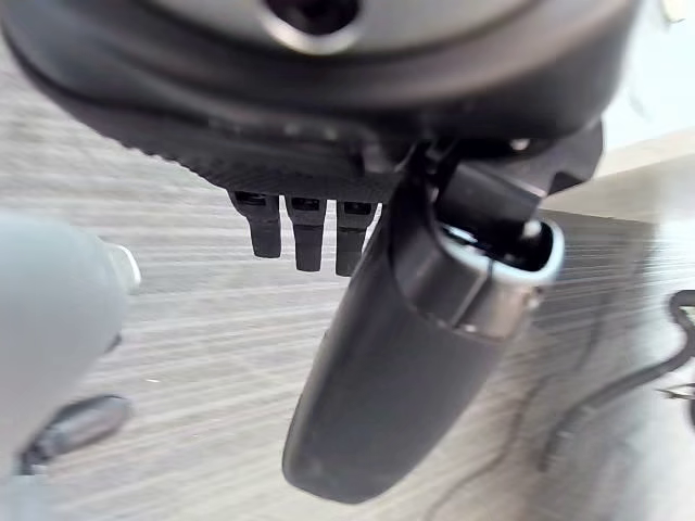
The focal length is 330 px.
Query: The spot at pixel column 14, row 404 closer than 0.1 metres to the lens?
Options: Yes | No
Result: No
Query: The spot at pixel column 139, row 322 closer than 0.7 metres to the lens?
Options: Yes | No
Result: Yes
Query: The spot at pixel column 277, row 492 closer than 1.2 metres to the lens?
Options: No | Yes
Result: Yes
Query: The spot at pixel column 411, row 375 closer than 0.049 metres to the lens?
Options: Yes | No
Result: No
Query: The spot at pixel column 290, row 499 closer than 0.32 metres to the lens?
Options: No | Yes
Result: No
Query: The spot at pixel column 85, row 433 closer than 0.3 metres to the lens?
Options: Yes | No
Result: No
